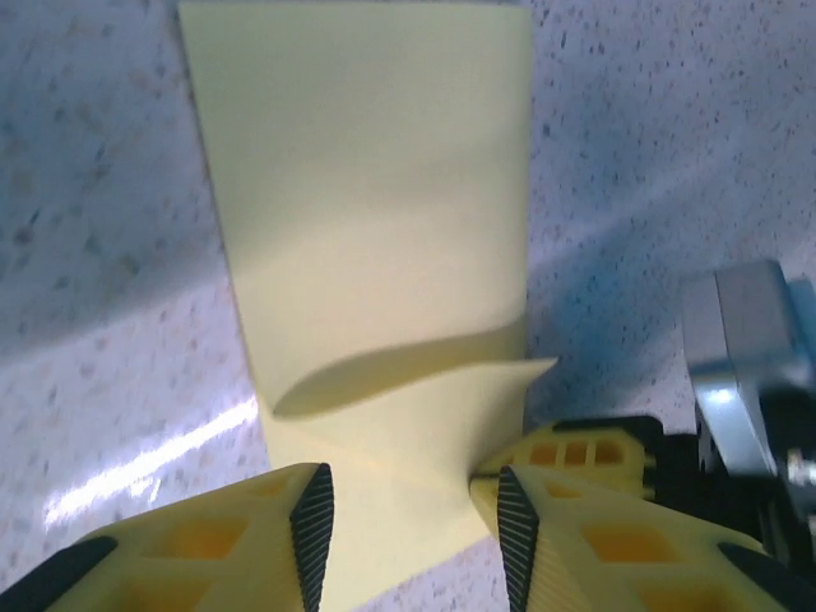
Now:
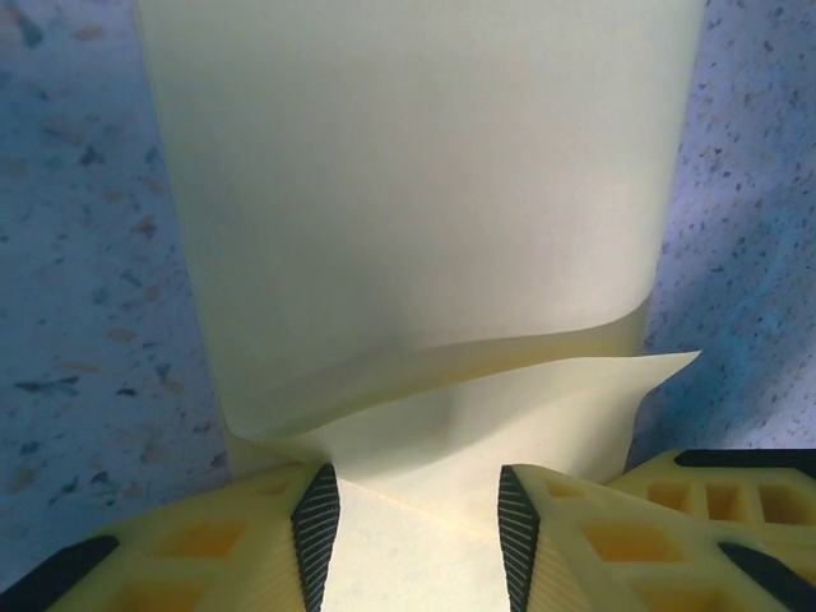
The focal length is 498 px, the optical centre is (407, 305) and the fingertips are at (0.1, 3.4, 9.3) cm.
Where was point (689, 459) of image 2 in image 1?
[560, 427]
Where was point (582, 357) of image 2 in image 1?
[489, 361]
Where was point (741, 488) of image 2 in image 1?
[587, 444]
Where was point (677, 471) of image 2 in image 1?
[552, 435]
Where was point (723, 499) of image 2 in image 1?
[577, 452]
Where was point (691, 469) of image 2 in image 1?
[560, 434]
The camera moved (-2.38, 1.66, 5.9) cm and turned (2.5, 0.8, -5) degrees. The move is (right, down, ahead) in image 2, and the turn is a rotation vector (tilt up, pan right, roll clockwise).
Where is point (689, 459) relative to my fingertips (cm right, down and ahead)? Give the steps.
In image 1: (560, 427)
Lens distortion: small
Without the rotation = (560, 427) rotated by (-2.5, -0.8, 5) degrees = (542, 462)
Shift in x = 542 - 689 = -147 px
Pixels from centre = 542 - 407 = 135 px
Depth = (focal length × move right - pixels from centre × move ahead) / shift = (498 × (-2.38) - 135 × 5.9) / (-147) = (-1185.24 - 796.5) / (-147) = -1981.74 / (-147) = 13.5 cm
Right of the camera = (x - centre x) × depth / focal length = (689 - 407) × 13.5 / 498 = 7.6 cm
Down from the camera = (y - centre y) × depth / focal length = (459 - 305) × 13.5 / 498 = 4.2 cm
Offset = (right, down, depth) - fingertips = (7.6, 4.2, 13.5) - (0.1, 3.4, 9.3) = (7.5, 0.8, 4.2) cm
Would the fingertips close on that exact spot? no
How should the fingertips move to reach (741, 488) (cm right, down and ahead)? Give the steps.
In image 1: (587, 444)
Lens distortion: small
Without the rotation = (587, 444) rotated by (-2.5, -0.8, 5) degrees = (568, 482)
Shift in x = 568 - 741 = -173 px
Pixels from centre = 568 - 407 = 161 px
Depth = (focal length × move right - pixels from centre × move ahead) / shift = (498 × (-2.38) - 161 × 5.9) / (-173) = (-1185.24 - 949.9) / (-173) = -2135.14 / (-173) = 12.3 cm
Right of the camera = (x - centre x) × depth / focal length = (741 - 407) × 12.3 / 498 = 8.2 cm
Down from the camera = (y - centre y) × depth / focal length = (488 - 305) × 12.3 / 498 = 4.5 cm
Offset = (right, down, depth) - fingertips = (8.2, 4.5, 12.3) - (0.1, 3.4, 9.3) = (8.1, 1.1, 3.0) cm
Would the fingertips close on that exact spot? no
